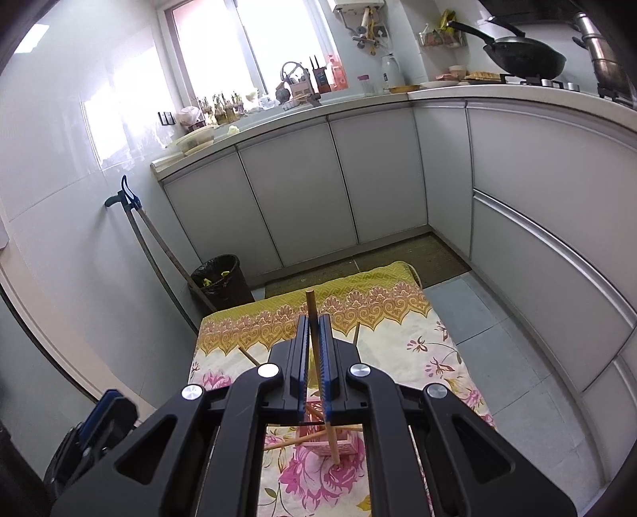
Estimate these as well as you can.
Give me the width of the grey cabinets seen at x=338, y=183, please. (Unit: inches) About 15.5 inches across.
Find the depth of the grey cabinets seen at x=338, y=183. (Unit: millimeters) The camera is 1053 millimeters from the grey cabinets seen at x=338, y=183.
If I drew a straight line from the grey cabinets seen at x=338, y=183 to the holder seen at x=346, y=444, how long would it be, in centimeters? Close to 99.4 centimeters.
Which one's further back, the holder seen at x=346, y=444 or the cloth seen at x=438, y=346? It's the cloth.
